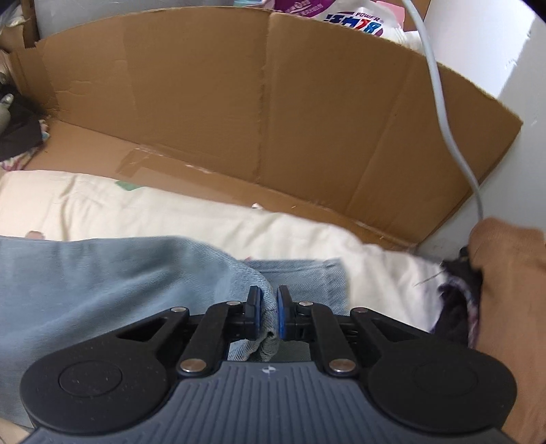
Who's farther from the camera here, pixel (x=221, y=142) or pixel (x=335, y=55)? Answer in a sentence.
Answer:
Seen from the camera, of pixel (x=221, y=142) and pixel (x=335, y=55) the further one is pixel (x=221, y=142).
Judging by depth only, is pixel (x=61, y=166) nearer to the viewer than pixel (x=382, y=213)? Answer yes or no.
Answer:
no
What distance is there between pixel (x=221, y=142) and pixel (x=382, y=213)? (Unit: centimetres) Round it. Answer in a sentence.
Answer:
The actual distance between pixel (x=221, y=142) and pixel (x=382, y=213) is close to 21 cm.
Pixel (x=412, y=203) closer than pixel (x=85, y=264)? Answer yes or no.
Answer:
no
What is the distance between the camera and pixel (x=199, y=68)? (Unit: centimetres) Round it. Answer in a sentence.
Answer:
The distance from the camera to pixel (x=199, y=68) is 22 cm.
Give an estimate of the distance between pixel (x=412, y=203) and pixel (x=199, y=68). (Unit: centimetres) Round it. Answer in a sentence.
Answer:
The actual distance between pixel (x=412, y=203) and pixel (x=199, y=68) is close to 27 cm.
